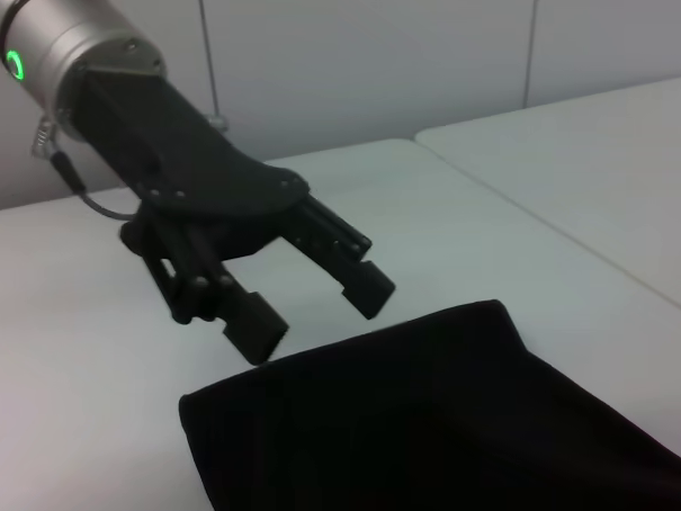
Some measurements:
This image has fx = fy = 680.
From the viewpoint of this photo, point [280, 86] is 76.3 cm away.
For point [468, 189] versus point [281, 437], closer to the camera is point [281, 437].
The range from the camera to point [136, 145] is 29.9 cm.
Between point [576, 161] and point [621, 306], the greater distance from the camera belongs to point [576, 161].
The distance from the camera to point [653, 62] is 91.6 cm.
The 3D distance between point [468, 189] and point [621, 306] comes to 21.8 cm.
